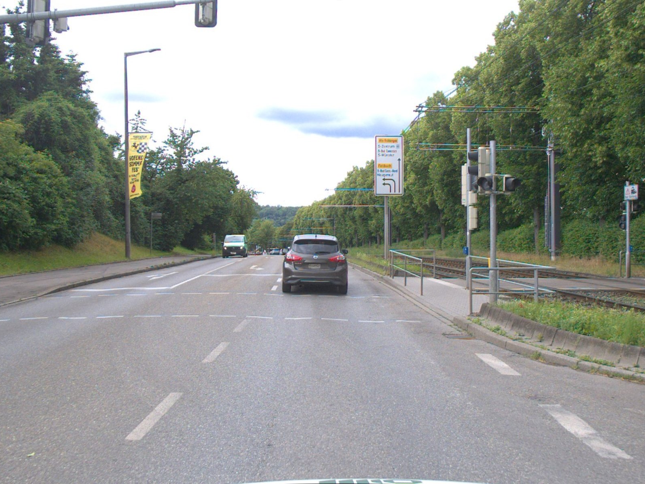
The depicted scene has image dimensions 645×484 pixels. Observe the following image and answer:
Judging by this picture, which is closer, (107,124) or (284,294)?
(284,294)

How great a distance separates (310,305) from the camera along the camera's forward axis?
14557 millimetres

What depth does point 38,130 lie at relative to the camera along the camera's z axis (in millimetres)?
30953

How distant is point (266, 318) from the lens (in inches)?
477

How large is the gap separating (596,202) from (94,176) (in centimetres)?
2642

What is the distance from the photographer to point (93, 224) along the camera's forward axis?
34.6 metres

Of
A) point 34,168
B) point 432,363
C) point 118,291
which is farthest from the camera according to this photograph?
point 34,168

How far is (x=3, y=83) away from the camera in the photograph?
103 ft

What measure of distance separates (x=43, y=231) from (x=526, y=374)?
2208 cm

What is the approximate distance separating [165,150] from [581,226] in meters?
32.8

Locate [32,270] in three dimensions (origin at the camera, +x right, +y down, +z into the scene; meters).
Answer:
(-10.00, 0.94, 22.73)

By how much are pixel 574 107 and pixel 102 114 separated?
90.0 ft

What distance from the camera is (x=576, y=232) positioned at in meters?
32.7

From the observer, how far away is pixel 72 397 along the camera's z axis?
6.23m

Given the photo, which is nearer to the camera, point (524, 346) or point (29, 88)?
point (524, 346)

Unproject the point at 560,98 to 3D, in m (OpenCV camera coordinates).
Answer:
(11.39, -6.58, 30.94)

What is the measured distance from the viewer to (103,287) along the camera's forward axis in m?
19.7

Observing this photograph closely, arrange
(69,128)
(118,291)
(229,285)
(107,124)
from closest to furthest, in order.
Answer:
(118,291) → (229,285) → (69,128) → (107,124)

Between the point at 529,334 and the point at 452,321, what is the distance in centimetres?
254

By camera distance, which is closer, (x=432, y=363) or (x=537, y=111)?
(x=432, y=363)

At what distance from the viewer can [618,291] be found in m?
18.3

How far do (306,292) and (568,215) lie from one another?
23.6 metres

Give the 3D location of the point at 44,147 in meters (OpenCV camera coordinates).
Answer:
(-13.44, -4.38, 31.72)
